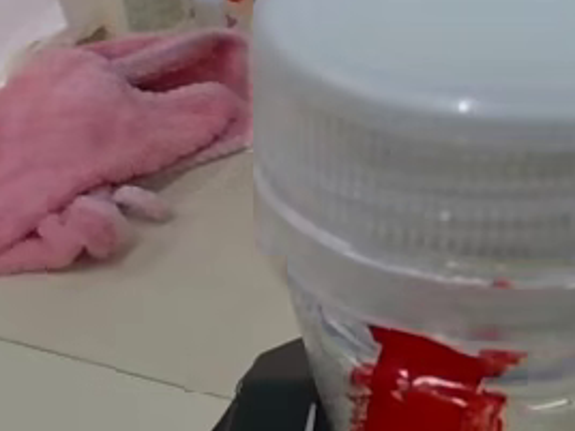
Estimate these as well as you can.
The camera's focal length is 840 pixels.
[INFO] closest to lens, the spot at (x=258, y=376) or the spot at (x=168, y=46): spot at (x=258, y=376)
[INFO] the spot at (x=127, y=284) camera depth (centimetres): 38.3
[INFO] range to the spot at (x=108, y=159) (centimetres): 43.4
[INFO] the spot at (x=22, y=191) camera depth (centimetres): 41.8
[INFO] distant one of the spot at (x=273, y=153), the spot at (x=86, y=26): spot at (x=86, y=26)
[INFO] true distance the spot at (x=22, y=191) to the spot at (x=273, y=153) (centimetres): 37.9
